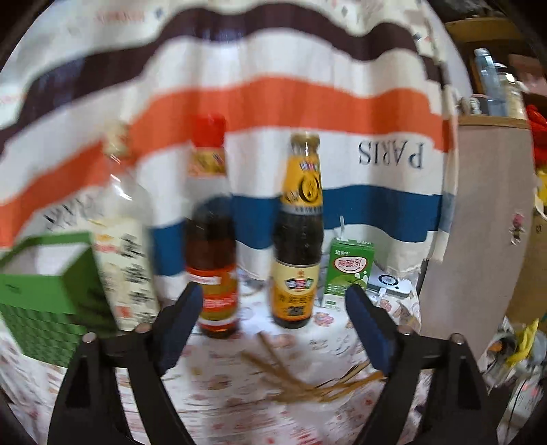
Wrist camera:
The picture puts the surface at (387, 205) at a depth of 264 millimetres.
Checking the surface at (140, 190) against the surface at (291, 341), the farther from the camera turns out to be the surface at (291, 341).
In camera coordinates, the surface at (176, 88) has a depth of 170 millimetres.
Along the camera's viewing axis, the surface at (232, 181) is 250 millimetres out.
